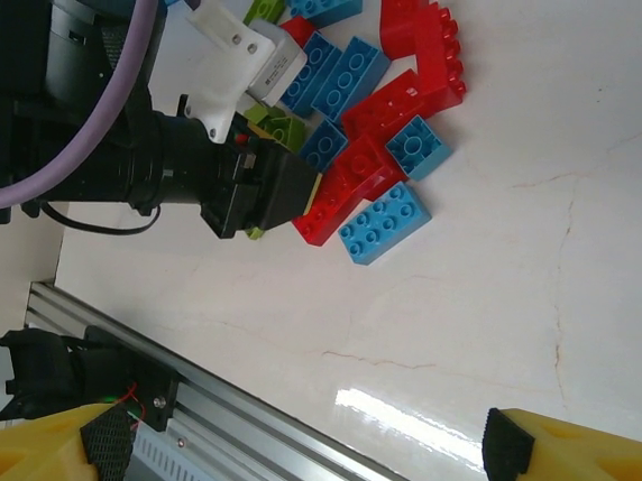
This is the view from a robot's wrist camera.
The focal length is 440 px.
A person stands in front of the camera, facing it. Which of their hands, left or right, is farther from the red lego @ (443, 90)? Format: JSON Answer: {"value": "right"}
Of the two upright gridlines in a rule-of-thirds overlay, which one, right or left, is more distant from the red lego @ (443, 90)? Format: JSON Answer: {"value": "left"}
